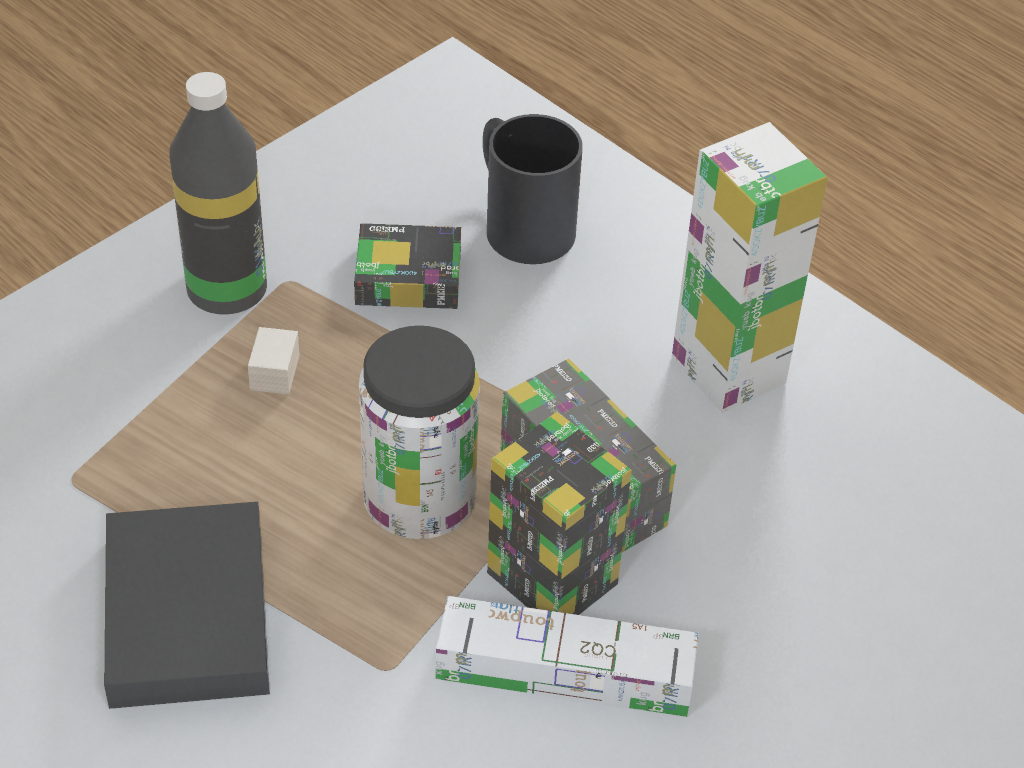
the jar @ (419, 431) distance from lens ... 4.5ft
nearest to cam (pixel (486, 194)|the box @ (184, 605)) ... The box @ (184, 605)
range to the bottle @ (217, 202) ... 5.1ft
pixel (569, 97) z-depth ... 9.8ft
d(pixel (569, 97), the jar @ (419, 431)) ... 5.5ft
